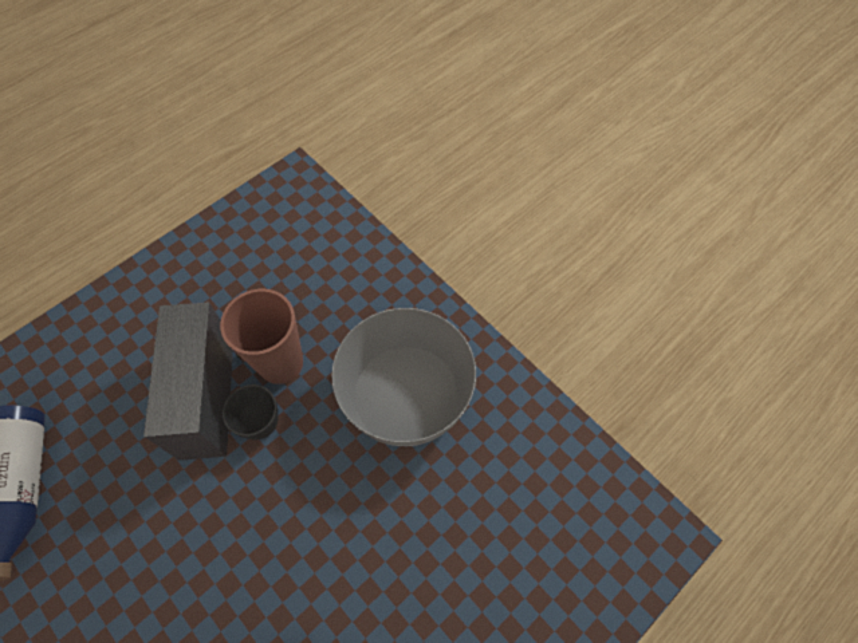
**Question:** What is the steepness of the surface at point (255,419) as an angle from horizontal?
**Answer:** Around 0°.

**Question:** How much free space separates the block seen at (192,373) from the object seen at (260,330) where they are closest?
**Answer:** Around 22 mm.

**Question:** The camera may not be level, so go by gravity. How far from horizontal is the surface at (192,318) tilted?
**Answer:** Around 0°.

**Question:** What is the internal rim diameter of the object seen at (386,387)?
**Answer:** Around 149 mm.

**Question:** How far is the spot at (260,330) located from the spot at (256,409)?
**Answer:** Around 89 mm.

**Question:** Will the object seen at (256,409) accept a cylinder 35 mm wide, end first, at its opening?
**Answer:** Yes.

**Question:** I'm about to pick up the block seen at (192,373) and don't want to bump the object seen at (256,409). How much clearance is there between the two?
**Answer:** Around 5 mm.

